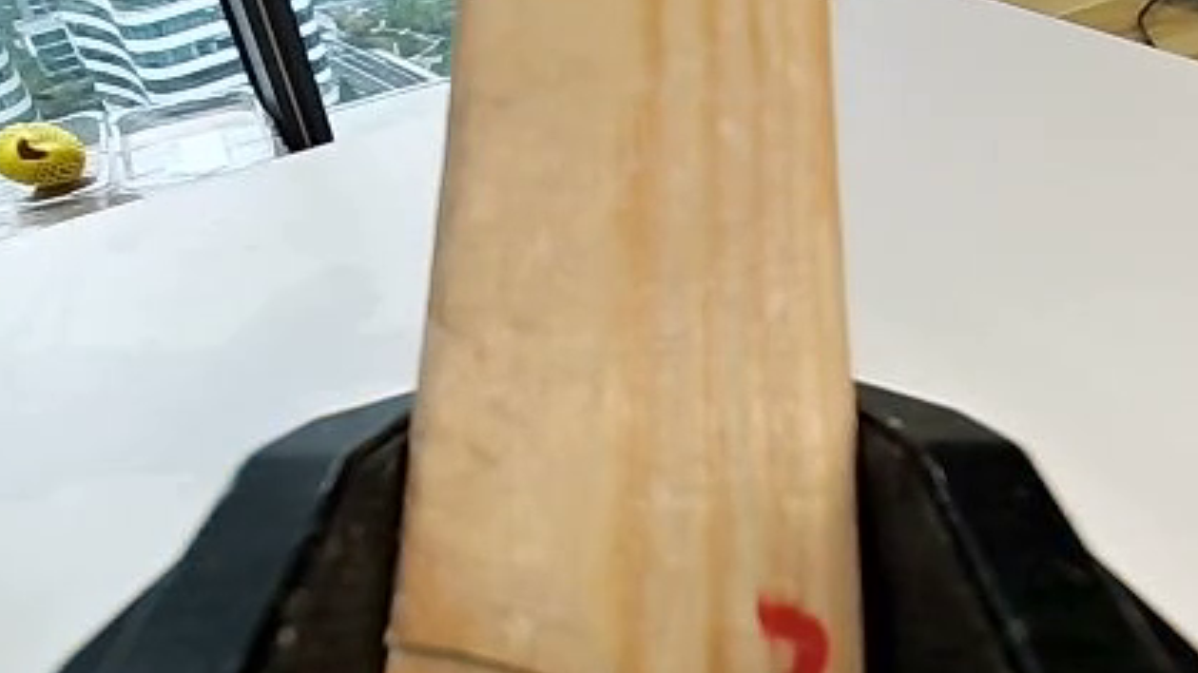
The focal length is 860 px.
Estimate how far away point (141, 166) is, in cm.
122.7
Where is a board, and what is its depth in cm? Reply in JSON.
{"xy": [628, 597], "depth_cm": 7.1}
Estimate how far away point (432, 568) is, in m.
0.072
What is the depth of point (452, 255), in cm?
8.2
